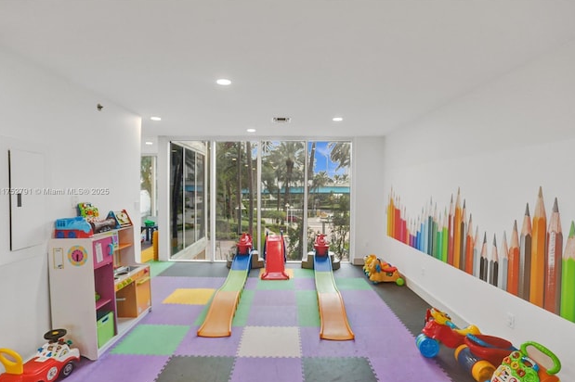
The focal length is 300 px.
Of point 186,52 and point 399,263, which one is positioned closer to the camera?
point 186,52

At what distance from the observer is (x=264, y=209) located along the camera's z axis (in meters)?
6.19

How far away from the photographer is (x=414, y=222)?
15.0 ft

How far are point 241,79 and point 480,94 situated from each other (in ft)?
7.95

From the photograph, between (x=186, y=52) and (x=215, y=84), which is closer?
(x=186, y=52)

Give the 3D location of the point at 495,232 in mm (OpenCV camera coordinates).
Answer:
(1996, 396, 2859)

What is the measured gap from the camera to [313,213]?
6218 millimetres

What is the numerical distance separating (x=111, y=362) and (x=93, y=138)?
7.65 feet

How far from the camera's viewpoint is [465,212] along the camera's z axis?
331 centimetres

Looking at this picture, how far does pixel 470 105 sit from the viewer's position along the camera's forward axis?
3.20 m

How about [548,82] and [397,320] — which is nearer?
[548,82]

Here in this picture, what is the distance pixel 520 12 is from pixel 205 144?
5.43 meters

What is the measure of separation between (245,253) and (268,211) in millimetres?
1080

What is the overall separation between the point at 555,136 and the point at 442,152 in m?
1.54

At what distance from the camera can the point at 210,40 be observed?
214cm

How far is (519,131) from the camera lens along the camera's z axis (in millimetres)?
2563

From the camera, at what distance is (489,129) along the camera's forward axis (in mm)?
2925

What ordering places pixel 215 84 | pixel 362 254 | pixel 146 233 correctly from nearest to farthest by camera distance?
pixel 215 84, pixel 362 254, pixel 146 233

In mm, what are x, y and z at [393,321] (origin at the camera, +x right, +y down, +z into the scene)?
(1246, 1534, 3499)

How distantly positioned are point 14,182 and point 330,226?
16.4 feet

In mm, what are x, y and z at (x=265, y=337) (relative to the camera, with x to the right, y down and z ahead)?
(-233, 1532, 3114)

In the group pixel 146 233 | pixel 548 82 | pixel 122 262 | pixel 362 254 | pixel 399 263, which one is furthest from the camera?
pixel 146 233

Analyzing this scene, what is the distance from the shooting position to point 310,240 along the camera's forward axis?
6251 mm
